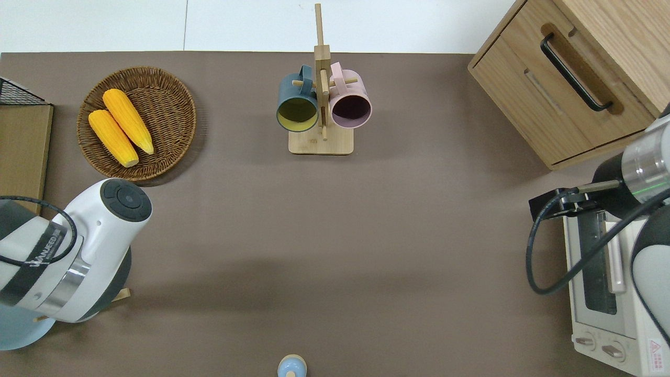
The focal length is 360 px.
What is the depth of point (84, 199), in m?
0.456
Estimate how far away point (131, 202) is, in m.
0.472
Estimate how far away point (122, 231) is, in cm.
45.7
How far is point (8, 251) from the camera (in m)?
0.377
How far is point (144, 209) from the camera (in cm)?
48.6
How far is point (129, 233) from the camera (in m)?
0.465
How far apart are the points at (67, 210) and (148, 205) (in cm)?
9.7
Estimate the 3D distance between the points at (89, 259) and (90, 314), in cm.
6.9
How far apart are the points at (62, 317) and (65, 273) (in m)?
0.058
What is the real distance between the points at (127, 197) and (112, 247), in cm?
6.6
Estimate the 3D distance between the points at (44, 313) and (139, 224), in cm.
13.7
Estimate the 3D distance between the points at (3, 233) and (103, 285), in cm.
11.3
